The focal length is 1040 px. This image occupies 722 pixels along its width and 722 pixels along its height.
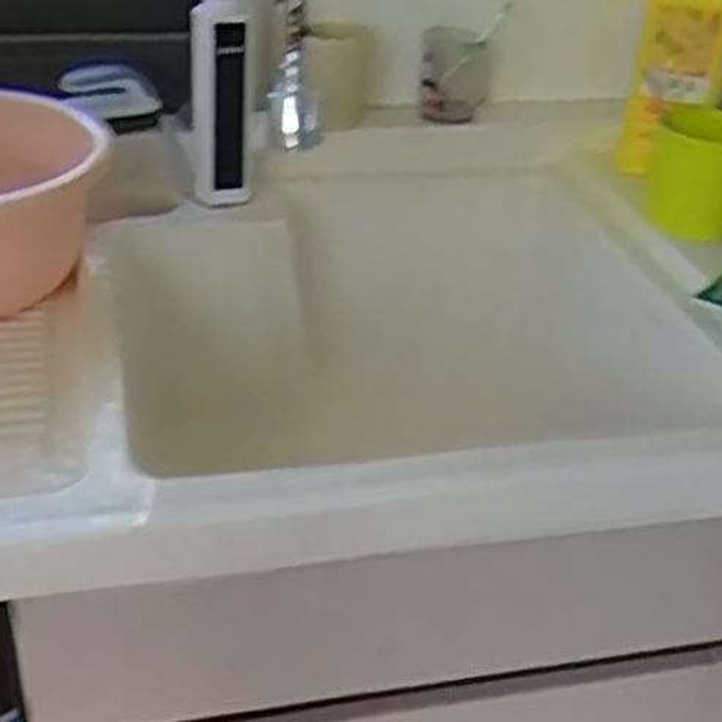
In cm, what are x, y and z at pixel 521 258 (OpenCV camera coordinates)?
(19.2, -12.3, 125.4)

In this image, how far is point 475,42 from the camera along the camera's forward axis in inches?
44.96

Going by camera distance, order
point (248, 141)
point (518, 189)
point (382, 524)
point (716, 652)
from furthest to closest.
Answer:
point (518, 189), point (248, 141), point (716, 652), point (382, 524)

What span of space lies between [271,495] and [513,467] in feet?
0.590

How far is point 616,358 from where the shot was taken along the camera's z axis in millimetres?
996

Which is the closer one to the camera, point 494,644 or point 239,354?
point 494,644

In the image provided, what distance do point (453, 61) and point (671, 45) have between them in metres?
0.236

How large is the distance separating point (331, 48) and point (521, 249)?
12.79 inches

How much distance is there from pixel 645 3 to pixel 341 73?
1.085 ft

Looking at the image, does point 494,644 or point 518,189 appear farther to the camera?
point 518,189

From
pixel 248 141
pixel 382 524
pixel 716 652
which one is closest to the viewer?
pixel 382 524

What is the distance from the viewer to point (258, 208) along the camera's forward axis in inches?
43.13

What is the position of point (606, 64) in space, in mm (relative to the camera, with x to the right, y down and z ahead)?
(281, -340, 1198)

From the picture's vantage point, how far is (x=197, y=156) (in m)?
1.077

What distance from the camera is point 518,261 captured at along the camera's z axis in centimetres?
126.0

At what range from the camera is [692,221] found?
46.32 inches

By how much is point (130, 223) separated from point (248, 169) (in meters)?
0.135

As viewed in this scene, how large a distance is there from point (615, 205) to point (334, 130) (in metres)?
0.336

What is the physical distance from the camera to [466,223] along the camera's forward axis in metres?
1.268

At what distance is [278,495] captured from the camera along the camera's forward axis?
713 mm

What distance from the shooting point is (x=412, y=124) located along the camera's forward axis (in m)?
1.201

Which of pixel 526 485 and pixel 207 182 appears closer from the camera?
pixel 526 485

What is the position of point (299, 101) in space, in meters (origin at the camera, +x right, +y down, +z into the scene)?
(-0.050, -0.212, 0.842)
